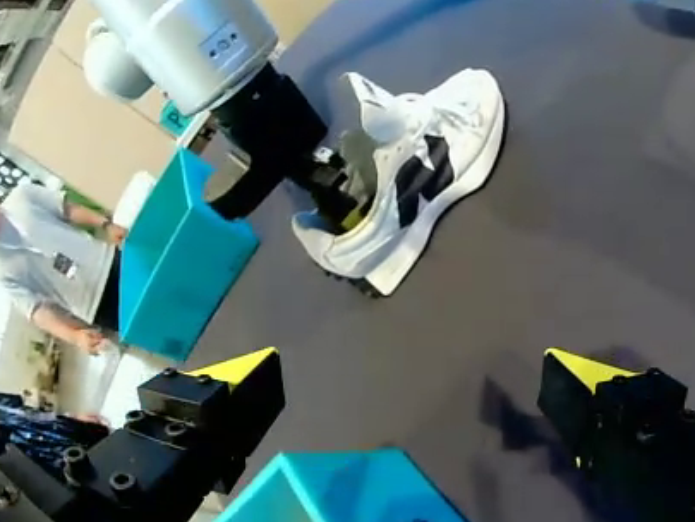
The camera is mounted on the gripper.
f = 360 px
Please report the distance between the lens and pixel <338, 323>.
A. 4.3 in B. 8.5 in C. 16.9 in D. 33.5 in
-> C
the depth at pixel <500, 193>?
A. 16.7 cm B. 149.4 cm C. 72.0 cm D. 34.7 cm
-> D
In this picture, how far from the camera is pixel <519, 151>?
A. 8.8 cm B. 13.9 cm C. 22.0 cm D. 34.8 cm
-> D
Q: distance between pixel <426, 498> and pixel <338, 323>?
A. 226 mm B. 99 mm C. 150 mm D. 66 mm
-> A
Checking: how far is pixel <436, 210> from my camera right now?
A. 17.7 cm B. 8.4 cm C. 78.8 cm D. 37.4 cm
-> D
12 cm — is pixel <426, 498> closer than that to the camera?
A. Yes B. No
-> B
